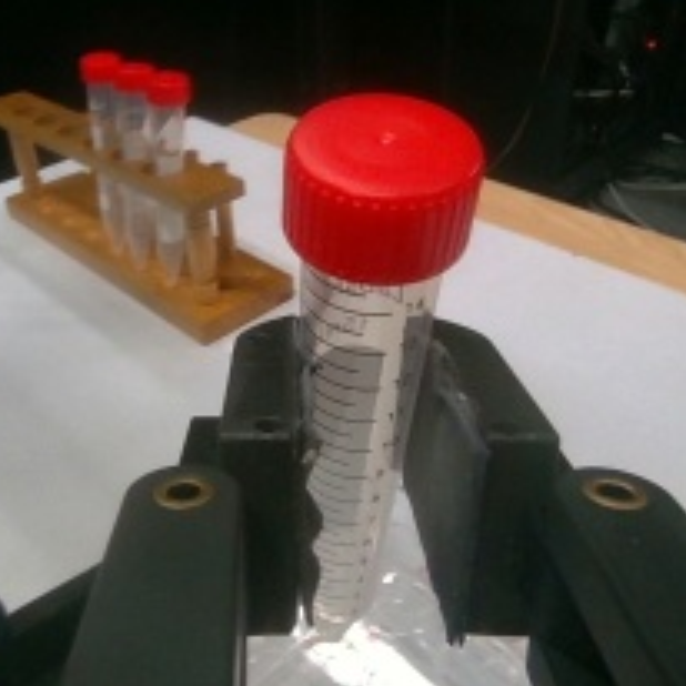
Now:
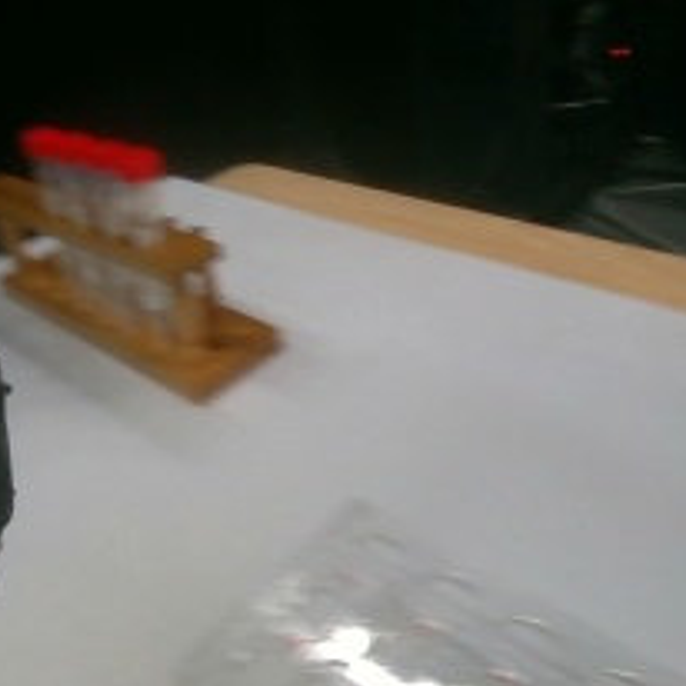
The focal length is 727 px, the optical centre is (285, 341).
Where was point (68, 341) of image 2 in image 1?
[75, 269]
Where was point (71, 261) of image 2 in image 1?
[85, 186]
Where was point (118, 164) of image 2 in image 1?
[146, 86]
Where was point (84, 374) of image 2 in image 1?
[90, 303]
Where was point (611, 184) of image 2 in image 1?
[626, 180]
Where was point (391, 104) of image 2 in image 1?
[415, 73]
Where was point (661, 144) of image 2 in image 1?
[680, 144]
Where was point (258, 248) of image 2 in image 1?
[275, 195]
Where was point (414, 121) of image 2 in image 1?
[437, 93]
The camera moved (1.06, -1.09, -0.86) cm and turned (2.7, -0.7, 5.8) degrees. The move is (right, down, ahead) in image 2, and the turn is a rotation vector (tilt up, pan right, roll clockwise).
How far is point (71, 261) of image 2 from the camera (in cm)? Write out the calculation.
Match in image 1: (85, 186)
Lens distortion: small
With the camera's turn undone = (85, 186) rotated by (-2.7, 0.7, -5.8) degrees = (83, 242)
Parallax in y = 242 - 261 = -19 px
Pixels from centre = 242 - 341 = -99 px
Depth = (focal length * move down - pixels from centre * move ahead) / parallax = (727 * (-1.09) - (-99) * (-0.86)) / (-19) = (-792.43 - 85.14) / (-19) = -877.57 / (-19) = 46.2 cm
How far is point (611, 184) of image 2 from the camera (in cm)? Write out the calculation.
Match in image 1: (626, 180)
Lens distortion: small
With the camera's turn undone = (626, 180) rotated by (-2.7, 0.7, -5.8) degrees = (617, 181)
Parallax in x = 617 - 611 = 6 px, too small to triangulate
Estimated depth ~ 193.9 cm
